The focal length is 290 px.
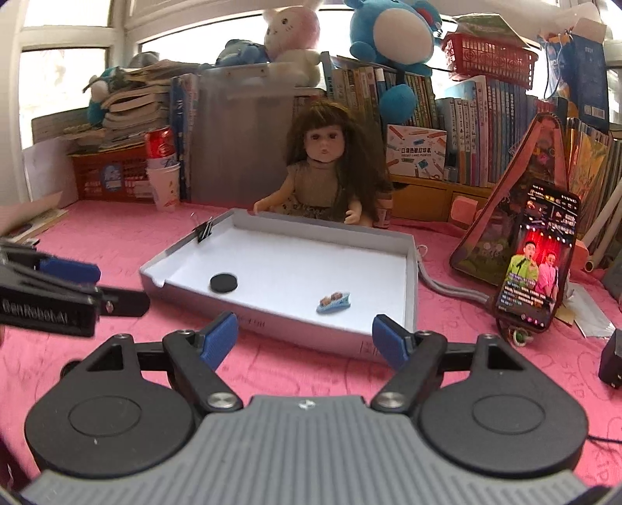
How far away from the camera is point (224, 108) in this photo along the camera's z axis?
558 mm

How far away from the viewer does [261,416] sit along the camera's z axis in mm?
51

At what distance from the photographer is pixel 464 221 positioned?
1.279 ft

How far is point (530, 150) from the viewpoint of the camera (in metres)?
0.262

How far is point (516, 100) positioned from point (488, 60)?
0.335ft

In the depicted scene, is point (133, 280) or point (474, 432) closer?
point (474, 432)

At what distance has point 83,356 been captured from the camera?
212 mm

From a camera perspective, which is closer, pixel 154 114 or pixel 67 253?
pixel 67 253

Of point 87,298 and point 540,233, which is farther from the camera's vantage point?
point 540,233

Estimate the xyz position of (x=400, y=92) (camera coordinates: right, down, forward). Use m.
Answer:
(0.176, -0.291, 0.470)

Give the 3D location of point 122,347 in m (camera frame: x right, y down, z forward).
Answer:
(-0.058, 0.031, 0.073)

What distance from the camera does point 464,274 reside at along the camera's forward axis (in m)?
0.381

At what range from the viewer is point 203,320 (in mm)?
282

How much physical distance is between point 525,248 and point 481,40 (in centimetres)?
45.7

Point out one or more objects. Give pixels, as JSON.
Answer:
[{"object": "windows", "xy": [65, 66]}]

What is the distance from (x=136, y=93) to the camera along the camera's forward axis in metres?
0.520

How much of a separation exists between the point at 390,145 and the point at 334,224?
20.6 centimetres

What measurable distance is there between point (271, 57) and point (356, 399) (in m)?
0.714
